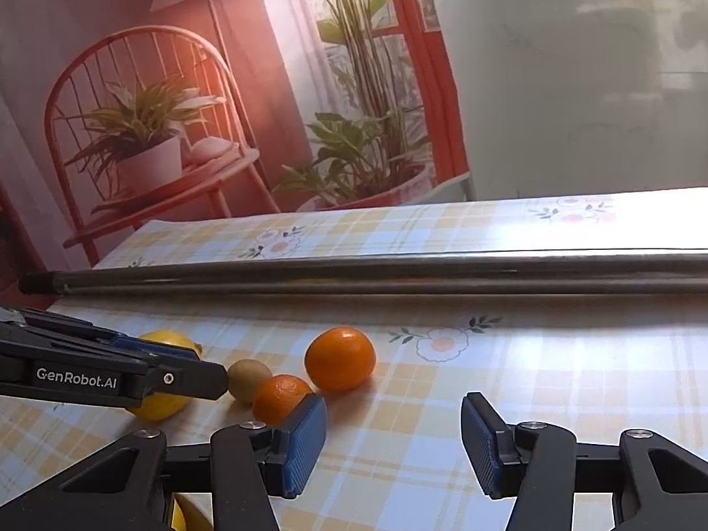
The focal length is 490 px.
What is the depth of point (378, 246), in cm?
41.0
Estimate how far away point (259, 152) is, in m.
0.98
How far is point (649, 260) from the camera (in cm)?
26.1
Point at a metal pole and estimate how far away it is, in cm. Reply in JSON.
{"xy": [586, 271], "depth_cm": 27.8}
